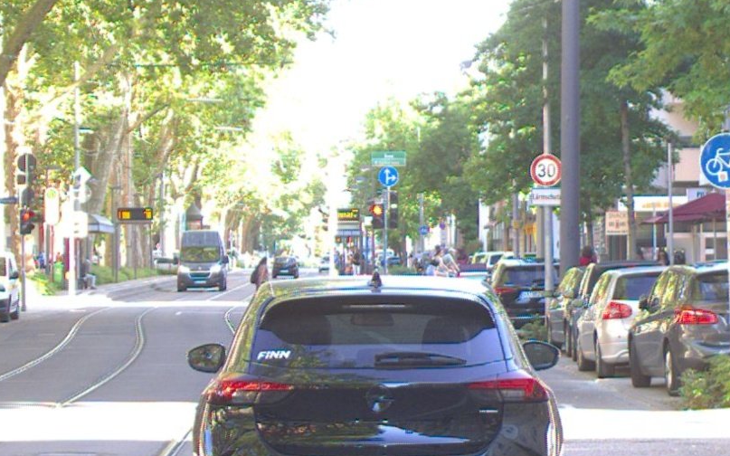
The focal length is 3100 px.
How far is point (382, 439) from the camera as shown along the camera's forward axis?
13.3 m

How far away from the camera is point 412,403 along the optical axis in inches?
527

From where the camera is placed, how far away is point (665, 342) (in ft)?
127

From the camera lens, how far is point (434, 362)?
44.0 ft
